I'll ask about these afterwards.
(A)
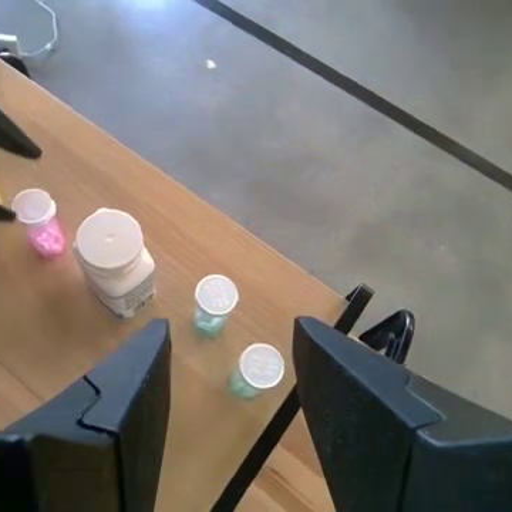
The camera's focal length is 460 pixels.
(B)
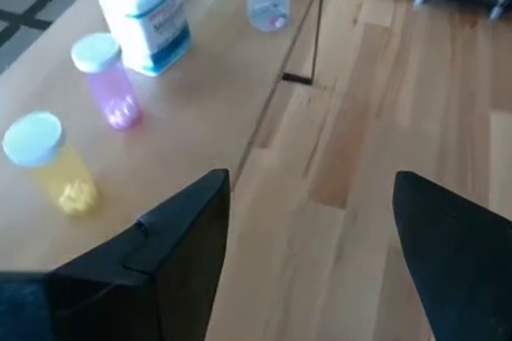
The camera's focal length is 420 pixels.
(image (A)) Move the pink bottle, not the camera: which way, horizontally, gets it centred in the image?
right
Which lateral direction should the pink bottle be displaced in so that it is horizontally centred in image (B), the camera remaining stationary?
right
